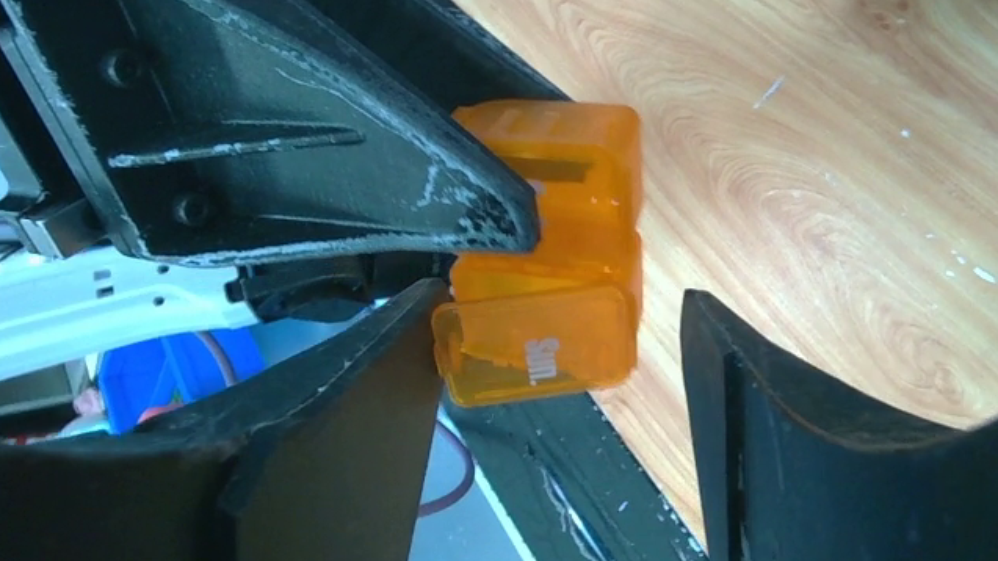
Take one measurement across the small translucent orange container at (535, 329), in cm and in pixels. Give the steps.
Physical span ≈ 6.0 cm
Edge pixels: (537, 102), (537, 397)
Apparent span = 397 − 102 = 295 px
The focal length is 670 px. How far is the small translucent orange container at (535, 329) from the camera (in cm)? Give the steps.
Distance from the camera = focal length × physical span / apparent span = 670 × 6.0 / 295 = 13.6 cm
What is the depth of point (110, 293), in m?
0.368
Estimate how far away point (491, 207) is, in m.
0.120
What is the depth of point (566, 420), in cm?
43.5
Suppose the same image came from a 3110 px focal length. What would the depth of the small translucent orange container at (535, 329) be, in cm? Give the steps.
Distance from the camera = focal length × physical span / apparent span = 3110 × 6.0 / 295 = 63.3 cm
